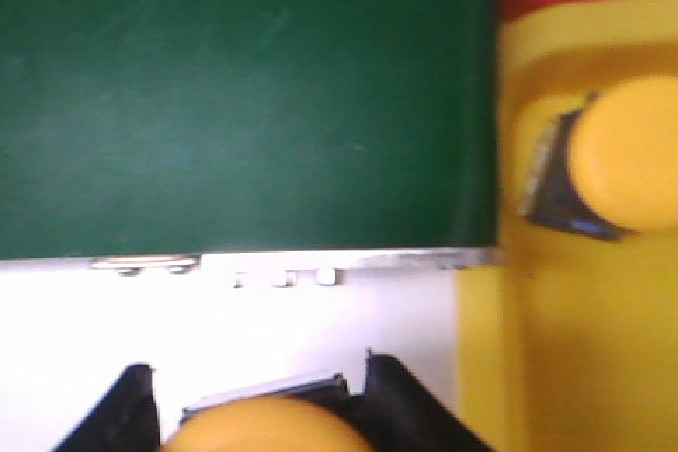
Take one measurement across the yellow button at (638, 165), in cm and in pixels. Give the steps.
True size ≈ 3.7 cm
Opposite edges: (638, 77), (638, 230)
Apparent size = 230 - 77 = 153 px
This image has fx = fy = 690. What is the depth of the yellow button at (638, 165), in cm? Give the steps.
Depth = focal length * true size / apparent size = 690 * 3.7 / 153 = 16.7 cm
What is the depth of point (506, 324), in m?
0.226
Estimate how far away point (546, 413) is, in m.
0.237
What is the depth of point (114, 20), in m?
0.199
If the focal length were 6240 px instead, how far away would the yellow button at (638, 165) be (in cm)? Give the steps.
Depth = focal length * true size / apparent size = 6240 * 3.7 / 153 = 150.9 cm
